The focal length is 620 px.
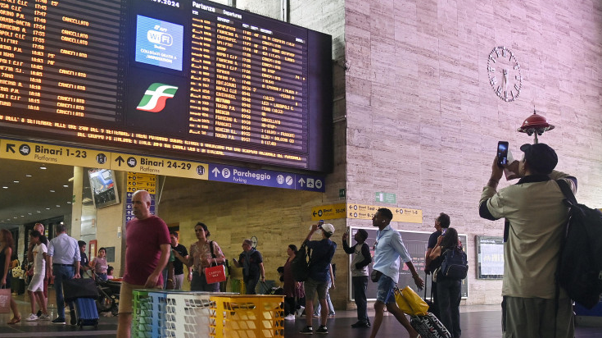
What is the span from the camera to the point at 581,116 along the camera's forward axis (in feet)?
67.4

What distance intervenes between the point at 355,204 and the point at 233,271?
442cm

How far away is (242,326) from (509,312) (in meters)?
1.57

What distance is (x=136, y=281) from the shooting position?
5.42 metres

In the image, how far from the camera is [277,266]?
1580cm

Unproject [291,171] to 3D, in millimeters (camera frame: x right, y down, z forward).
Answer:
(-206, 65, 14413)

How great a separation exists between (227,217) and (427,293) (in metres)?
6.05

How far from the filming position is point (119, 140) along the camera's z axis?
1159 cm

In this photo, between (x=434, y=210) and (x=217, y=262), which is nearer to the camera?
(x=217, y=262)

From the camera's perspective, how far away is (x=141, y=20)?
12.1m

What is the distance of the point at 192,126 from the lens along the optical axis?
12.4 metres

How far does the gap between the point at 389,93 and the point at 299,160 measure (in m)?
3.21

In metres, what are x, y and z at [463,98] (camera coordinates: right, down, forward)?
(4.52, -1.97, 17.23)

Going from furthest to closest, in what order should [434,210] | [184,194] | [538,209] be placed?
[184,194] → [434,210] → [538,209]

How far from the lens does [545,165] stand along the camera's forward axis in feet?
11.2

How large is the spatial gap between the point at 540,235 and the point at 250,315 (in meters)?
1.79

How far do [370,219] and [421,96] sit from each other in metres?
3.77

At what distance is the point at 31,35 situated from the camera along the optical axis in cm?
1082

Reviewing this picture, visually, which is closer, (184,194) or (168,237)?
(168,237)

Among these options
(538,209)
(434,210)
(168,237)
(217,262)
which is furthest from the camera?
(434,210)

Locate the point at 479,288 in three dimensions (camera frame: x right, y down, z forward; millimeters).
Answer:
(4798, 3202, 16672)

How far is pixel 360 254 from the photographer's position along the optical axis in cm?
1020

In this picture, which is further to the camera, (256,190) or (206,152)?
(256,190)
